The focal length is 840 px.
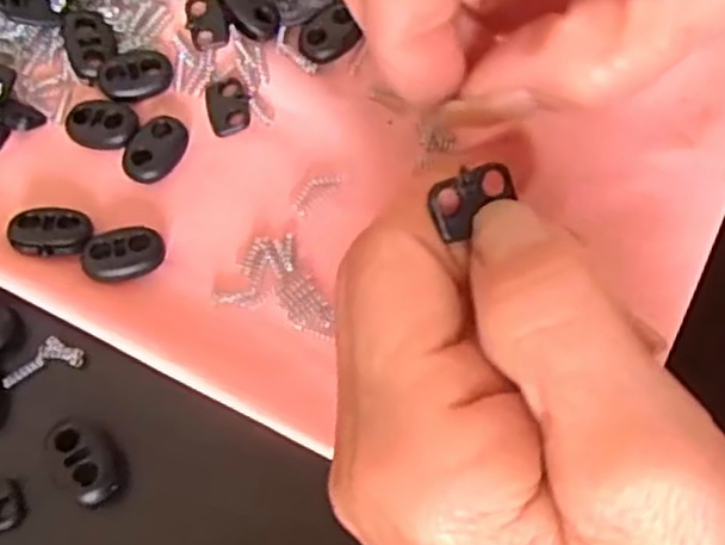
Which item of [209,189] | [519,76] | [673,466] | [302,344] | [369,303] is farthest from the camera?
[209,189]

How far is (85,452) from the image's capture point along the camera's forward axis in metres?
0.204

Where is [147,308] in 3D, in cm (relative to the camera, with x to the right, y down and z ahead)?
(-5.6, 0.9, 21.9)

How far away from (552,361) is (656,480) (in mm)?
22

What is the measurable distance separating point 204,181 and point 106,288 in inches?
1.65

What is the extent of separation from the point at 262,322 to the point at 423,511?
100 millimetres

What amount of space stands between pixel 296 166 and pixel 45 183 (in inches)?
2.86

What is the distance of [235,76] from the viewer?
24.9 centimetres

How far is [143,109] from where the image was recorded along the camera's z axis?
0.248 meters

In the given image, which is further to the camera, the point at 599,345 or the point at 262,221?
the point at 262,221

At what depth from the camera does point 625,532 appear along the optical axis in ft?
0.402

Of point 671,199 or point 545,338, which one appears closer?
point 545,338

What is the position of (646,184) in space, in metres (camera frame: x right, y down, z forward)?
(0.078, -0.024, 0.228)

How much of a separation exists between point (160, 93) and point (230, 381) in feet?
0.310

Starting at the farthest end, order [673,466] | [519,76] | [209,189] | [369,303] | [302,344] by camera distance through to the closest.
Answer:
[209,189] → [302,344] → [519,76] → [369,303] → [673,466]

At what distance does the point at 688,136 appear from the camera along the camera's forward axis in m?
0.228

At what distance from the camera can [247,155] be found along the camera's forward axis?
24.3cm

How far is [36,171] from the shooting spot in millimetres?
243

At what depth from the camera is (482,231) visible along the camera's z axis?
15.4 centimetres

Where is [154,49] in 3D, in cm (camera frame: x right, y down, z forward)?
(-6.3, -6.8, 25.4)

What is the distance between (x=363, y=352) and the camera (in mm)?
144

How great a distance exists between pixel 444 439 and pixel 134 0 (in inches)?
7.39

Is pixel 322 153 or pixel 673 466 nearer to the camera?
pixel 673 466
